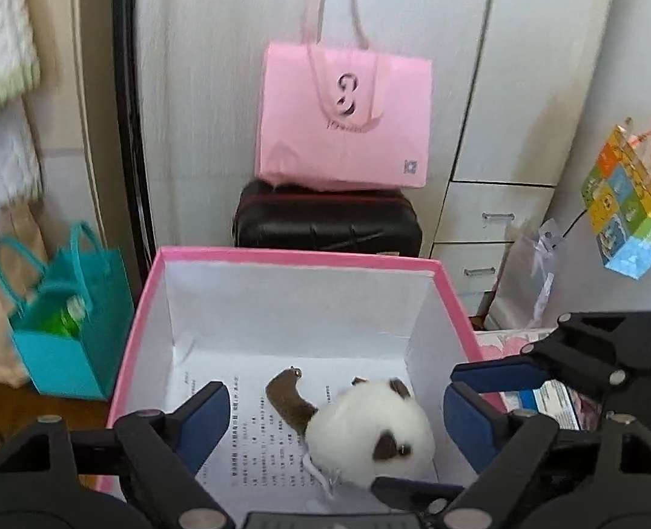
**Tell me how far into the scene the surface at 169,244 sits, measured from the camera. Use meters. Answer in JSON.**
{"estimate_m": 1.027}

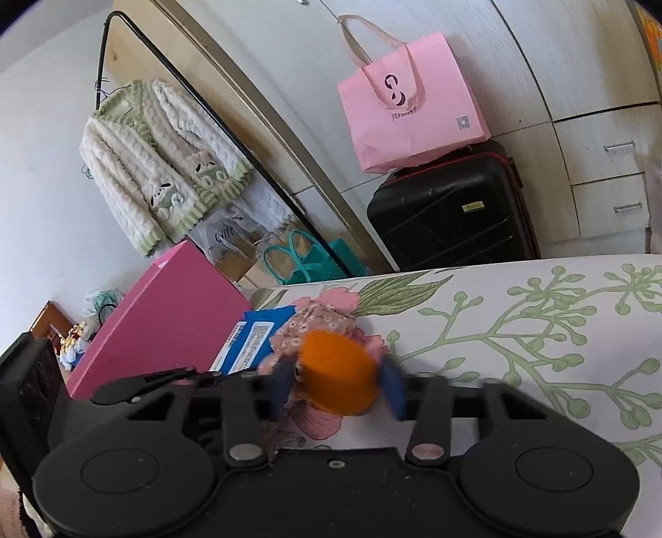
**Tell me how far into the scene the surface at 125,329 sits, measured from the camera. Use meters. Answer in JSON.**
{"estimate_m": 0.244}

